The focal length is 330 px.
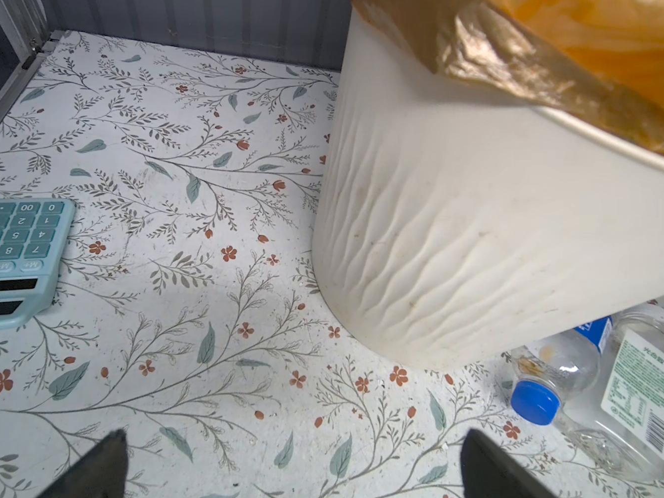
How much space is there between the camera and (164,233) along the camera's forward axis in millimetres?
330

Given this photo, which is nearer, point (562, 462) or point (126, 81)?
point (562, 462)

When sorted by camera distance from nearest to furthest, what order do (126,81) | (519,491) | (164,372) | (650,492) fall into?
(519,491)
(164,372)
(650,492)
(126,81)

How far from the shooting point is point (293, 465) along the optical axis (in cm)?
25.6

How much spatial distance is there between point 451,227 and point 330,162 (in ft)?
0.364

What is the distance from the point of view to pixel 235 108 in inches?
17.63

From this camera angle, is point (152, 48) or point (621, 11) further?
point (152, 48)

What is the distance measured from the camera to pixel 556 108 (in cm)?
11.3

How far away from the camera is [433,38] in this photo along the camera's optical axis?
4.49 inches

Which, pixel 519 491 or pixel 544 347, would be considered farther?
pixel 544 347

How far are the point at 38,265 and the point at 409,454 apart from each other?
34.7 cm

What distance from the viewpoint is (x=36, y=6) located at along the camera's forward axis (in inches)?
17.86

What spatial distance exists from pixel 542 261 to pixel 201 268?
0.901ft

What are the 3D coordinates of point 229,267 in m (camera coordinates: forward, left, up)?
(0.329, 0.105, -0.018)

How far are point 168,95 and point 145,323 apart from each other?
0.300m

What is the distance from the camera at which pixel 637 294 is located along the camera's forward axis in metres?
0.169

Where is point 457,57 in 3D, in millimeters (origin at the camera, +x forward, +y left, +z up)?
(110, -37, 55)

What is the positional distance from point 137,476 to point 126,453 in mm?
193

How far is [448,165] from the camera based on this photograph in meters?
0.148

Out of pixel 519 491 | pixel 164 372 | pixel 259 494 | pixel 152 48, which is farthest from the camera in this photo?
pixel 152 48

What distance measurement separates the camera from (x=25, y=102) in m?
0.375

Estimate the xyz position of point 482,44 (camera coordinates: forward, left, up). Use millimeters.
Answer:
(107, -43, 56)

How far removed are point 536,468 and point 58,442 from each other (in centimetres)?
38.4
